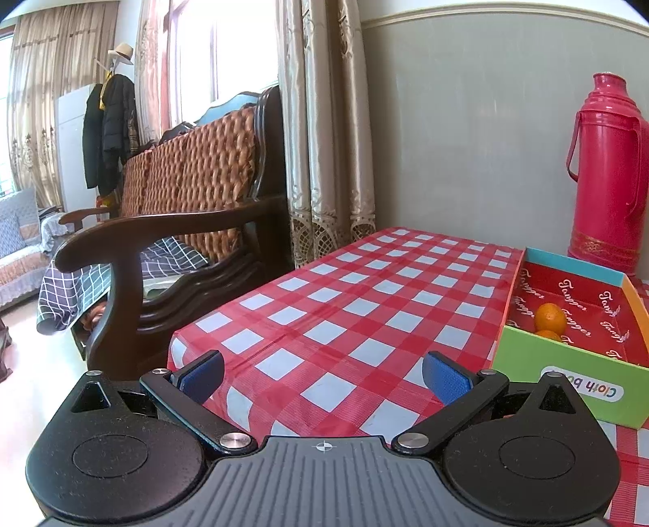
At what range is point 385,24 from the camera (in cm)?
53.5

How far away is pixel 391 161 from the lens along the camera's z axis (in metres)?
0.675

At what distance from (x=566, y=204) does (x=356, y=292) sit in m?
0.471

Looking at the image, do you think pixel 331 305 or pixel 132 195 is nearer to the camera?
pixel 331 305

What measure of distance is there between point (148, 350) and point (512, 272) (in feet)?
2.310

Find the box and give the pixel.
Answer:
(572, 374)

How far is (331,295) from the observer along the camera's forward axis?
374 millimetres

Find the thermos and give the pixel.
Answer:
(609, 170)

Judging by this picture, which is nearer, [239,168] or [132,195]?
[239,168]

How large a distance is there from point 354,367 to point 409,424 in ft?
0.244

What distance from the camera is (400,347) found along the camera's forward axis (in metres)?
0.271

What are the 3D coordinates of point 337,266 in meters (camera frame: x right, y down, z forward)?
(0.019, -0.021, 0.459)

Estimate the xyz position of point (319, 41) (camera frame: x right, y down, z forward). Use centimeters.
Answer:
(-1.2, -53.1, 51.9)

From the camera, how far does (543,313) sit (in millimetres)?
243

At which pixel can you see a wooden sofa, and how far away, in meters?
(182, 226), 0.561 meters

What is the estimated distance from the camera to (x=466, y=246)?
532 millimetres

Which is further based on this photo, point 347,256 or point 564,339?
point 347,256

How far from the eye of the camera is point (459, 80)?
19.56 inches

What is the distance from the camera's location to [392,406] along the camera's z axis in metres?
0.206

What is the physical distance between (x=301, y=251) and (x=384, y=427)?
566 mm
